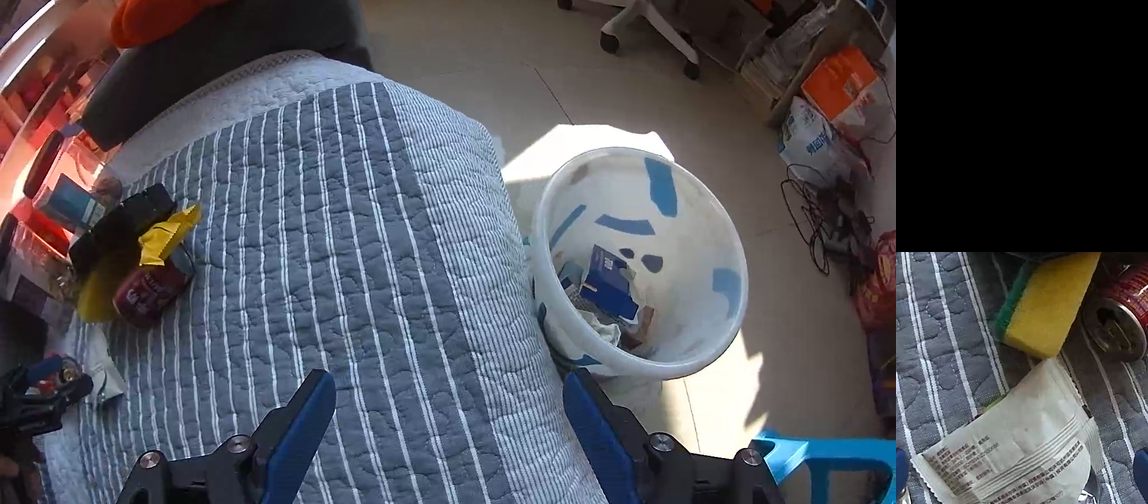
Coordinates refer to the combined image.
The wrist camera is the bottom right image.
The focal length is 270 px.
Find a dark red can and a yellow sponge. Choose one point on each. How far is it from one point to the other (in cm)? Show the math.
Dark red can: at (1140, 309), depth ≈ 13.7 cm
Yellow sponge: at (1053, 301), depth ≈ 11.9 cm
Offset across the image ≈ 5.3 cm
Depth offset = 13.7 - 11.9 = 1.8 cm
Total distance = sqrt(offset across the image^2 + depth offset^2) = sqrt(5.3^2 + 1.8^2) = 5.6 cm
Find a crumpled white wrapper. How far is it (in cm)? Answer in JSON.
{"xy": [1018, 453], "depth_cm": 13.0}
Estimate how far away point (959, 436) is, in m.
0.139
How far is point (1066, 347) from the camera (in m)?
0.177
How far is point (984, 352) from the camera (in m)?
0.171
